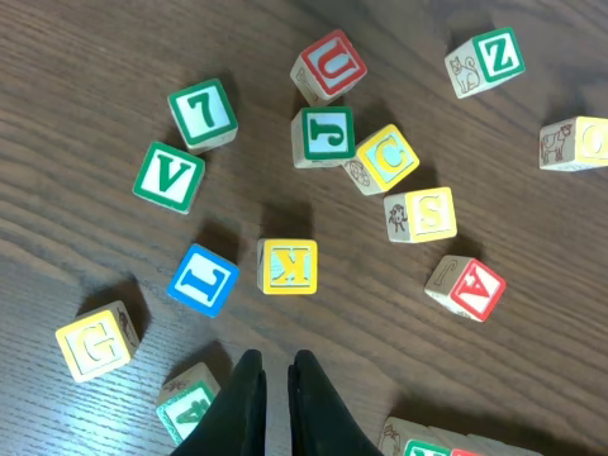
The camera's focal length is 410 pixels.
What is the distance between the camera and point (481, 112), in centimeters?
Around 29.0 centimeters.
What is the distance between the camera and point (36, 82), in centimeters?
Around 22.5 centimeters.
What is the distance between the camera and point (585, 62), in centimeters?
Around 31.0 centimeters.
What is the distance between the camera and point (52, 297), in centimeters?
Around 22.6 centimeters.
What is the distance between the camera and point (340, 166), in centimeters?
Around 26.6 centimeters.
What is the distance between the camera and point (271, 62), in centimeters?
Around 25.7 centimeters.
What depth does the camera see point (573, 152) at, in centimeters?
Depth: 27.3 centimeters.
